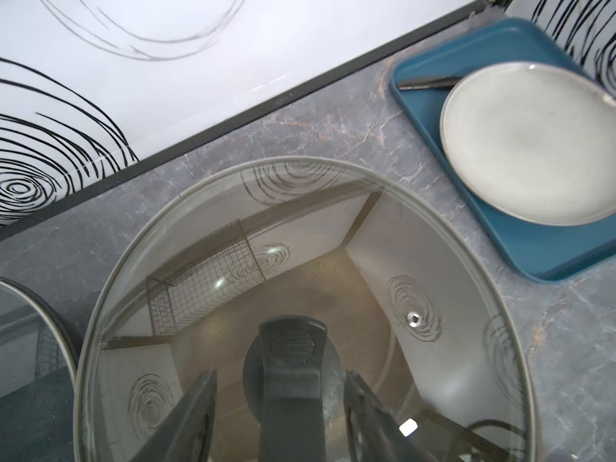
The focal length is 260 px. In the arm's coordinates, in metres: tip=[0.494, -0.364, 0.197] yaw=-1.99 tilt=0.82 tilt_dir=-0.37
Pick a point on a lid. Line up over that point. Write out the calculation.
Lid: pixel (14, 416)
Where the gripper would land: (289, 351)
Offset right in the image: about -0.286 m
Offset up in the image: about -0.060 m
Image right, in the arm's axes = (cos(yaw), sin(yaw)) = (cos(-1.99), sin(-1.99)) = (-0.407, -0.913)
Image up, in the arm's axes = (-sin(yaw), cos(yaw)) = (0.913, -0.407)
Move = offset right * image right + offset up * image up = -0.286 * (-0.407, -0.913) + (-0.060) * (0.913, -0.407) = (0.062, 0.286) m
Goal = tip + move = (0.494, -0.364) + (0.062, 0.286) = (0.556, -0.078) m
Distance to move = sqrt(0.062^2 + 0.286^2) = 0.293 m
Already lined up (within 0.02 m)? 0.293 >= 0.02, so no
